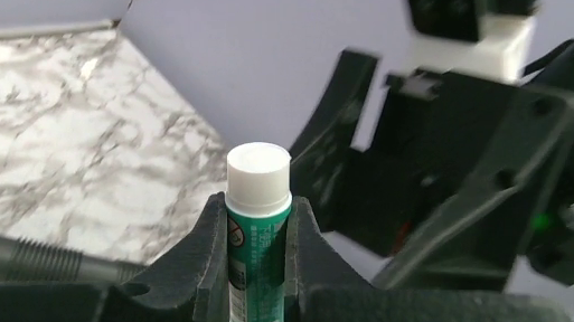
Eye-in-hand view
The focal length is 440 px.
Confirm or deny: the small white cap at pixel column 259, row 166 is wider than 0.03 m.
no
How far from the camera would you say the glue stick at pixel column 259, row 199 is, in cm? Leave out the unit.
12.1
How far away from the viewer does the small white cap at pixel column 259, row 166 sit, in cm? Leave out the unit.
12.0
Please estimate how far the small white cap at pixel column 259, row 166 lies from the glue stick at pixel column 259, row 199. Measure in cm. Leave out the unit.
0.9
